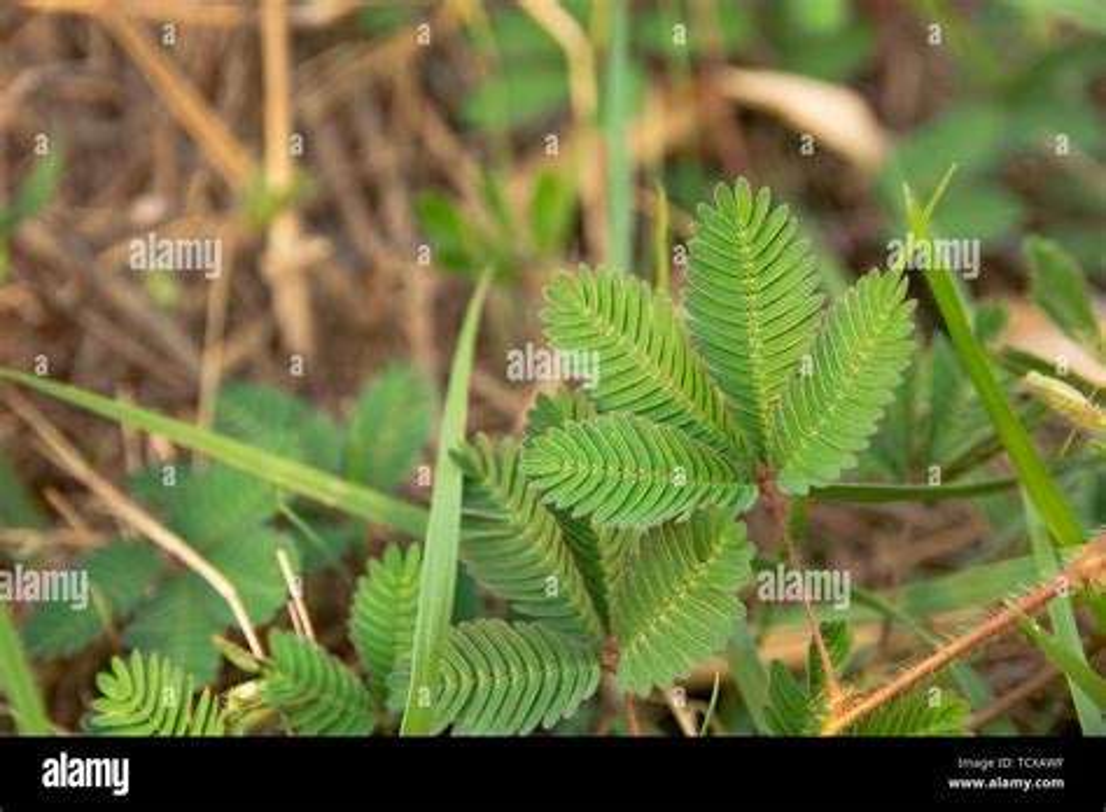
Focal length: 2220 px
From the lens, the spiny stem at pixel (808,605) is about 33 centimeters away.
The distance from the camera to the green grass blade at pixel (442,533) is 35 centimeters.
The image puts pixel (1090,575) at a depth of 33 centimeters.
The 3D distance between the spiny stem at pixel (808,605) and the green grass blade at pixel (442,533) comes to 6 centimeters.
The camera sees the fern-like leaflet at pixel (750,302) at a depth of 33 centimeters.
Of pixel (845,369) and pixel (229,407), the lower depth value goes to pixel (845,369).
The distance from the camera to pixel (10,101) is 50 centimeters.
